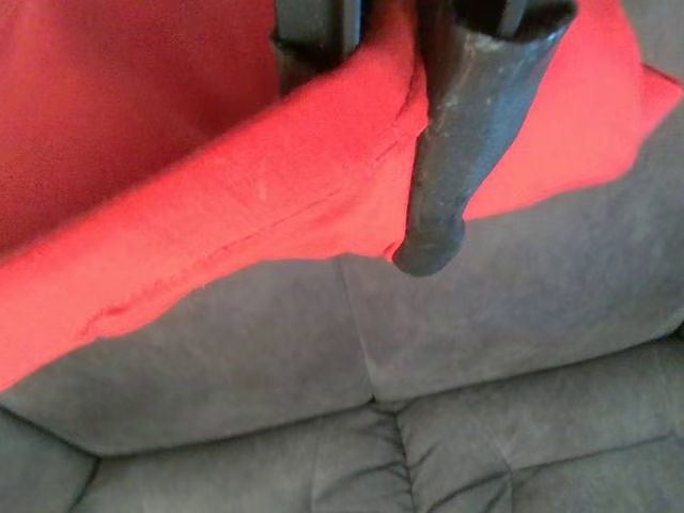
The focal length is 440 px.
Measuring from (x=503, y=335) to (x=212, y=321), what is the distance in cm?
34.8

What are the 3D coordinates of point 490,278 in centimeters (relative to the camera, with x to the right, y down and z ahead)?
(16.8, 2.6, 50.3)

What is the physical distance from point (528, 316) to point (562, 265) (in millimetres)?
70

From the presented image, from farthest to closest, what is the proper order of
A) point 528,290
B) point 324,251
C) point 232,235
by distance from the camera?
point 528,290 > point 324,251 > point 232,235

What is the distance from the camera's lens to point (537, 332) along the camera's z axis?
0.51 metres

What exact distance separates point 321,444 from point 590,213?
0.44m

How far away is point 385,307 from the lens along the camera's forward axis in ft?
1.72

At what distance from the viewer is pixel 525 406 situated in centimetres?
55.5

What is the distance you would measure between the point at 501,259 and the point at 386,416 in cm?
25.6

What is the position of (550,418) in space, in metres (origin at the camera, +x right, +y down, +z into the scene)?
(0.263, 0.208, 0.553)

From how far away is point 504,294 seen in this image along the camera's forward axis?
19.73 inches

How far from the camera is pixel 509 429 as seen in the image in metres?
0.56

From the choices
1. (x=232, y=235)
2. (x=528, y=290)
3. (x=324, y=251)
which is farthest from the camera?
(x=528, y=290)

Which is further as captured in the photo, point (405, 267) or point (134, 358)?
point (134, 358)

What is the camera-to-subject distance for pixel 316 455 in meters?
0.58

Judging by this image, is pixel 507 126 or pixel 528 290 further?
pixel 528 290

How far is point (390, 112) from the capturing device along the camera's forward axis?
5.8 centimetres

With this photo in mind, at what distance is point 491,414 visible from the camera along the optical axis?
1.846 feet

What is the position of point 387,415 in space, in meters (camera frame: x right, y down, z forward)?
(0.056, 0.212, 0.575)

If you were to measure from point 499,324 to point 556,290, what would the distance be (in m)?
0.07

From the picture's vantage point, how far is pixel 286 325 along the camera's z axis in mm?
514

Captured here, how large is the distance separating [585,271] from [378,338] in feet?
0.81

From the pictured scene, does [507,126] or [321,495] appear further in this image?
[321,495]
